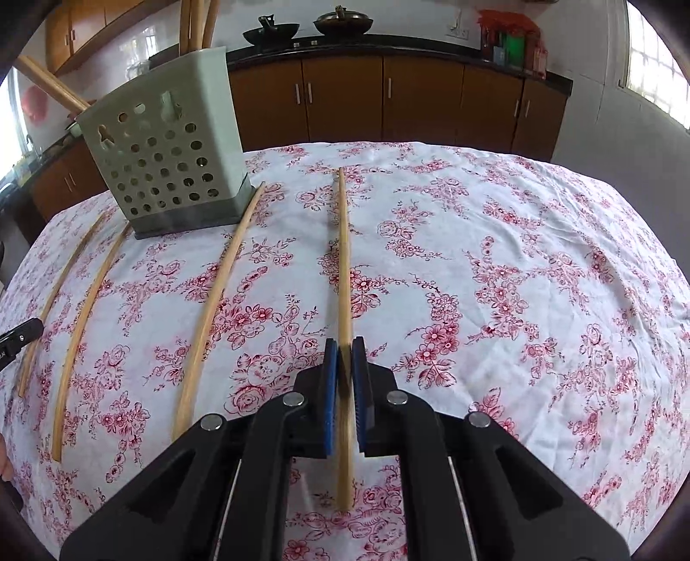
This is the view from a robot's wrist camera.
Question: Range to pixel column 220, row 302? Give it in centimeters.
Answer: 15.2 cm

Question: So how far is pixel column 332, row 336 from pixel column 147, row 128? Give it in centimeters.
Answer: 19.2 cm

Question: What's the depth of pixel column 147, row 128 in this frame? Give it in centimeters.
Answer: 12.6 cm

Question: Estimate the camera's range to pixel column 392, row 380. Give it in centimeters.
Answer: 8.7 cm

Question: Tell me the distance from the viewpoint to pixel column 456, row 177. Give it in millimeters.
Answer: 251 mm

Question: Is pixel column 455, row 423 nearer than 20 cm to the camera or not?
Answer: yes

